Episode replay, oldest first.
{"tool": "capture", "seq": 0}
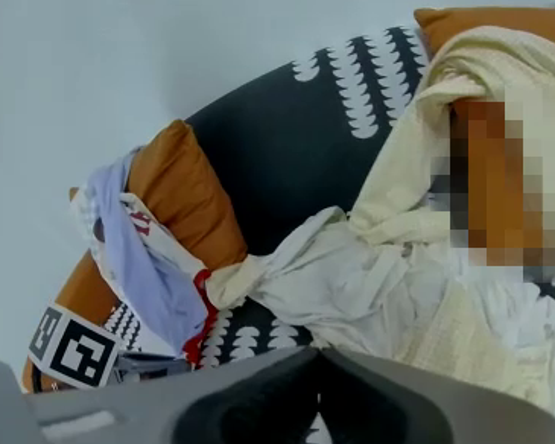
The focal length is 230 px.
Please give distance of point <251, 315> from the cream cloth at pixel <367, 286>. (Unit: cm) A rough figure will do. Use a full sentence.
Going straight from point <251, 315> to the cream cloth at pixel <367, 286> covers 21 cm.

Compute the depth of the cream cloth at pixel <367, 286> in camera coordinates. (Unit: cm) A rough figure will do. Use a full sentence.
From where the picture was taken, the cream cloth at pixel <367, 286> is about 26 cm away.

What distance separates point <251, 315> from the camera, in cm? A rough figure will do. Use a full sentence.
From the look of it, point <251, 315> is 37 cm from the camera.

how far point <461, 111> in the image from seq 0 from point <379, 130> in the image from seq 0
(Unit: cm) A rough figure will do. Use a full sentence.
A straight line from point <461, 111> in the image from seq 0 to point <379, 130> in the image from seq 0 would be 15 cm long.

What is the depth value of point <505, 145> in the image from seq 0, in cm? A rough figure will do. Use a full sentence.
Point <505, 145> in the image from seq 0 sits 16 cm from the camera.

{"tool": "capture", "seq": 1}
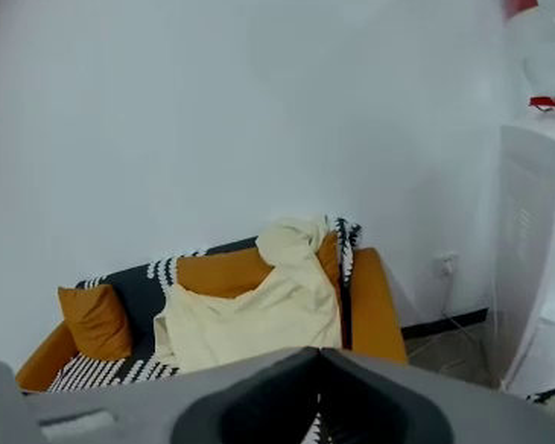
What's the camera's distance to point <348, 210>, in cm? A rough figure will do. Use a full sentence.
From the lens, point <348, 210> is about 65 cm away.

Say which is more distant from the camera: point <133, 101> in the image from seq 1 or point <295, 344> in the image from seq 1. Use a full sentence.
Of point <133, 101> in the image from seq 1 and point <295, 344> in the image from seq 1, the camera is farther from point <133, 101> in the image from seq 1.

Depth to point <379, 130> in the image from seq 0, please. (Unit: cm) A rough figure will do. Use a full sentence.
Looking through the camera, point <379, 130> in the image from seq 0 is about 36 cm away.

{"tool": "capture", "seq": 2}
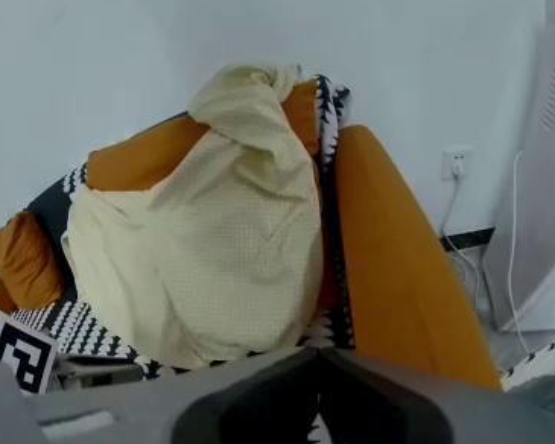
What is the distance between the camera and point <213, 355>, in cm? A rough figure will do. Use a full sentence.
From the look of it, point <213, 355> is 30 cm from the camera.

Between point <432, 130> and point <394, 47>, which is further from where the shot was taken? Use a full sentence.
Between point <432, 130> and point <394, 47>, the one that lies farther from the camera is point <432, 130>.

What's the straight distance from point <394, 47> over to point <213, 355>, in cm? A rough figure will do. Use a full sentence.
The distance from point <394, 47> to point <213, 355> is 61 cm.

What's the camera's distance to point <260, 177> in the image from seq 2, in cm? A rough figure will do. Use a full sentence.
The range from the camera to point <260, 177> in the image from seq 2 is 29 cm.

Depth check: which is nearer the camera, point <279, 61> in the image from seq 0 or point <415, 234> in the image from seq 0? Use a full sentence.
When point <279, 61> in the image from seq 0 and point <415, 234> in the image from seq 0 are compared by distance to the camera, the closer is point <415, 234> in the image from seq 0.

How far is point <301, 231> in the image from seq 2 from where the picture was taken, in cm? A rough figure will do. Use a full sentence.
The camera is separated from point <301, 231> in the image from seq 2 by 29 cm.

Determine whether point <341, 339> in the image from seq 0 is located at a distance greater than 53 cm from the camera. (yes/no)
no

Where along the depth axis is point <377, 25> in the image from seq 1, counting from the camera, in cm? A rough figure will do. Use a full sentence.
Point <377, 25> in the image from seq 1 appears at a camera distance of 43 cm.

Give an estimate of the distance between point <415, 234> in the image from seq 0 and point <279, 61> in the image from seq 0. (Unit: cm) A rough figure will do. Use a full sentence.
The distance from point <415, 234> in the image from seq 0 to point <279, 61> in the image from seq 0 is 41 cm.

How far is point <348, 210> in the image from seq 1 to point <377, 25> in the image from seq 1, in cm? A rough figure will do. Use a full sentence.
A string stretched from point <348, 210> in the image from seq 1 to point <377, 25> in the image from seq 1 would measure 50 cm.

